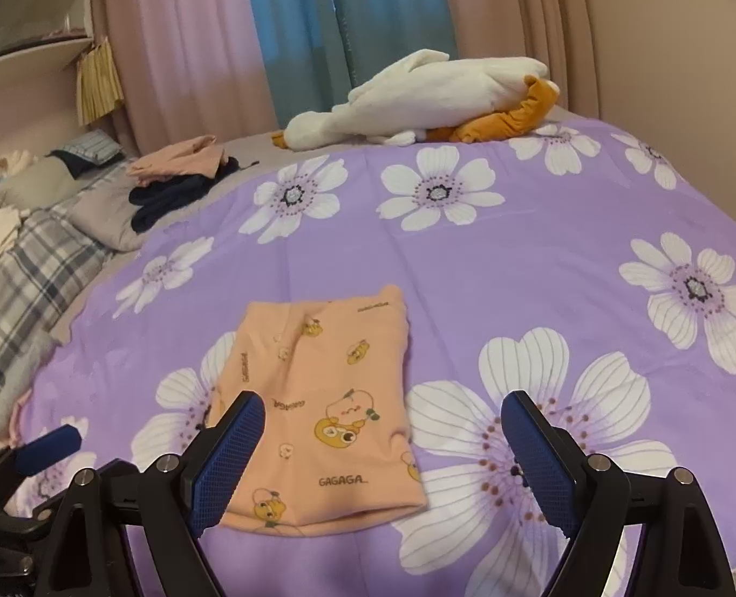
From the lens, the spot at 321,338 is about 315 mm away.
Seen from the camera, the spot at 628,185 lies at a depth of 487 mm.
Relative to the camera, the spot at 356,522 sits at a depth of 188 mm.
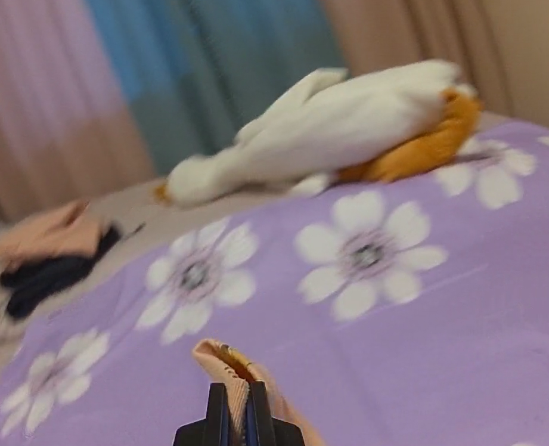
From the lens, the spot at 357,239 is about 595 mm away.
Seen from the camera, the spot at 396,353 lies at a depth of 370 mm.
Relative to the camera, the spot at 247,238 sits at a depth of 640 mm.
